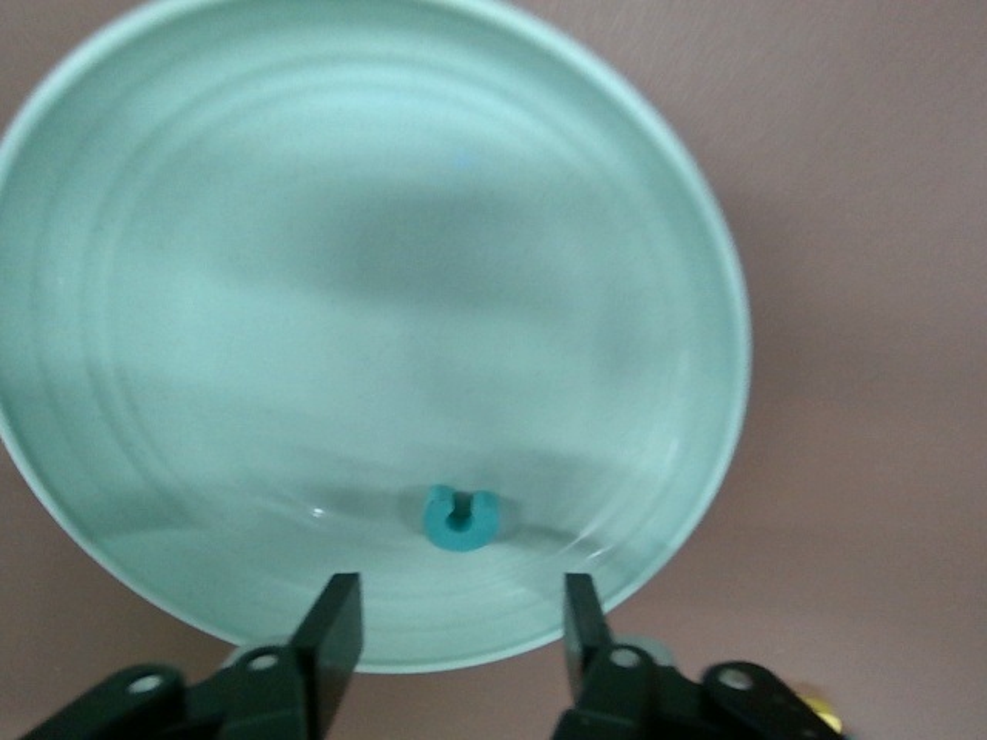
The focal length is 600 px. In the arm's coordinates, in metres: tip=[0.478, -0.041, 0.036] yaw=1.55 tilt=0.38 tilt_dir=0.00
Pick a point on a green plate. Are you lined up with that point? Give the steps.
Green plate: pixel (185, 292)
Spot straight below the gripper: (464, 523)
Error right in the image ~ -0.075 m
Error up in the image ~ 0.077 m
Image right, in the arm's axes = (cos(yaw), sin(yaw)) = (cos(1.55), sin(1.55)) = (0.021, 1.000)
Image up, in the arm's axes = (-sin(yaw), cos(yaw)) = (-1.000, 0.021)
Move = error right * image right + error up * image up = -0.075 * (0.021, 1.000) + 0.077 * (-1.000, 0.021) = (-0.079, -0.073) m
Target = tip + move = (0.478, -0.041) + (-0.079, -0.073) = (0.399, -0.114) m
Distance to move = sqrt((-0.079)**2 + (-0.073)**2) = 0.108 m
Lined up (within 0.02 m)? 0.108 >= 0.02, so no
